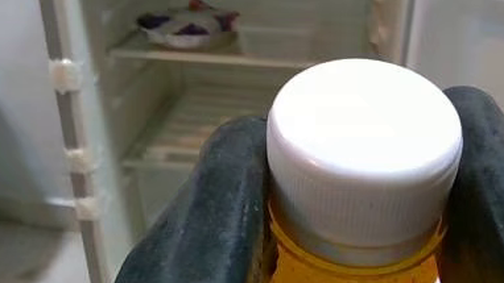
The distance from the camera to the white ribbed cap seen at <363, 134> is 7.4 cm.
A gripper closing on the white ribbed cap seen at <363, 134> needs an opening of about 2.6 cm.
